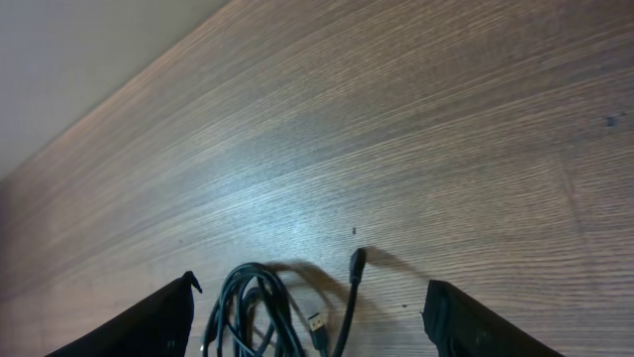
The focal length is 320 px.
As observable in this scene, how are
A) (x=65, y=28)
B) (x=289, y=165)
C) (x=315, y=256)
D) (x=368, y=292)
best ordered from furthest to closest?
(x=65, y=28), (x=289, y=165), (x=315, y=256), (x=368, y=292)

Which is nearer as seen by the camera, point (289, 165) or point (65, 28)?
point (289, 165)

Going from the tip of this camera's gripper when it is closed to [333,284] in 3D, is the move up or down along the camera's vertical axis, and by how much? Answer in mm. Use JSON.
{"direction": "down", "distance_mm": 65}

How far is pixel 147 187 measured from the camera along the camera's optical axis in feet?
1.507

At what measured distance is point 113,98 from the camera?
0.519 metres

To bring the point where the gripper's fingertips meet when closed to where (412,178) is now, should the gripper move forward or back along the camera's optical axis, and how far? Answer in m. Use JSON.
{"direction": "forward", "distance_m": 0.174}

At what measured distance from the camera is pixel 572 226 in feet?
0.701

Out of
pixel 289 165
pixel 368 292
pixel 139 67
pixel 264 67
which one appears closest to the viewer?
pixel 368 292

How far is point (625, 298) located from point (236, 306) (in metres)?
0.328

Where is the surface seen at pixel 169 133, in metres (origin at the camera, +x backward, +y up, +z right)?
(-0.439, 0.061, -0.197)

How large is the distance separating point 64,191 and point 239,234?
17.37 inches

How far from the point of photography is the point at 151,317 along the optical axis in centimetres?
7.0

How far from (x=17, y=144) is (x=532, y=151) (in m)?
0.825

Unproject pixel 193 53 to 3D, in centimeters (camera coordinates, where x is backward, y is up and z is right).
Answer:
(-42.2, 16.4, -15.8)

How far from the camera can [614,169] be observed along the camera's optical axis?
0.670ft

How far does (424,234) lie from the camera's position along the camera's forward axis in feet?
0.860

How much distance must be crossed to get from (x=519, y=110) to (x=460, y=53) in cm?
6.5

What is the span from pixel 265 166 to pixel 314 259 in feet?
0.368

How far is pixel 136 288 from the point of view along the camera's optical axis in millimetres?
460

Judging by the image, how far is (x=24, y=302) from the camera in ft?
2.146

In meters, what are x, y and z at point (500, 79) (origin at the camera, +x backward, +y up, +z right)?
(-0.239, 0.074, 0.141)

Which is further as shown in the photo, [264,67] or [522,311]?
[264,67]

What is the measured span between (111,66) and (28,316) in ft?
1.811

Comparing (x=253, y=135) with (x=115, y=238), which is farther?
(x=115, y=238)

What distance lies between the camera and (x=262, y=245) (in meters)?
0.347

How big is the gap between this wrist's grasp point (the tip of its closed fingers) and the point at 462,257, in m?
0.193

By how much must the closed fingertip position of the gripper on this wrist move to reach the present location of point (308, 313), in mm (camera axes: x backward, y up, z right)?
(-219, -98, -5)
